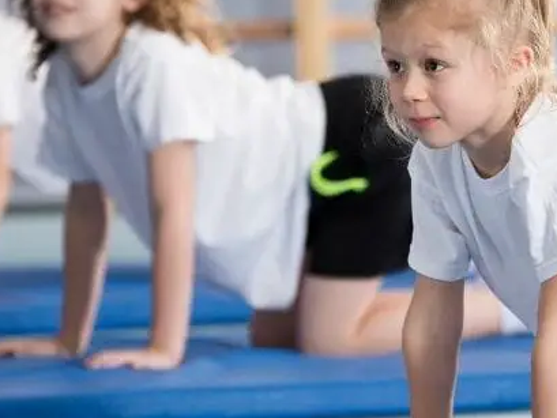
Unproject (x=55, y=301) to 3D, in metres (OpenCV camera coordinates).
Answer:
(-0.48, 0.20, 8.71)

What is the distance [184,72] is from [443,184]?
2.09 m

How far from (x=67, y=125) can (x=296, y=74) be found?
744 centimetres

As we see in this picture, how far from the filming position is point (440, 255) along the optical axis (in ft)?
16.7

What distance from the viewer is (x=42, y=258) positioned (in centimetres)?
1177

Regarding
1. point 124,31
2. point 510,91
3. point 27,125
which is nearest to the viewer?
point 510,91

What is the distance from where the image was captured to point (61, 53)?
728 centimetres

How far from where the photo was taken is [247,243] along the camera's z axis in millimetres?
7621

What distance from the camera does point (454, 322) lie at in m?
5.08

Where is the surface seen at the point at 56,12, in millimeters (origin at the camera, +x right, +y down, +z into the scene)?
(-379, -335, 6965)

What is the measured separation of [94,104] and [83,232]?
12.2 inches

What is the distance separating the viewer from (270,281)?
763cm

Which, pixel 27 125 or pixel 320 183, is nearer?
pixel 320 183

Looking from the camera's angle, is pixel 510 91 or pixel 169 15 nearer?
pixel 510 91

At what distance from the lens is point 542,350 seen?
4728 millimetres

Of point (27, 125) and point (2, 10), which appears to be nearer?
point (27, 125)

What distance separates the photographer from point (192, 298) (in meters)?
9.00

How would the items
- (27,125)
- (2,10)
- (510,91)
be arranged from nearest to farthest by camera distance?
(510,91), (27,125), (2,10)

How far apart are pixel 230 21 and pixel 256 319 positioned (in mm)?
7120

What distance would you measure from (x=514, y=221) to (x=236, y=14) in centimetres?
1015

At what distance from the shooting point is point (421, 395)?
5069mm

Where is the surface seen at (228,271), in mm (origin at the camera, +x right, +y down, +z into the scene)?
(-94, 117, 7629)

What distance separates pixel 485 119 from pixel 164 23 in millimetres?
2454
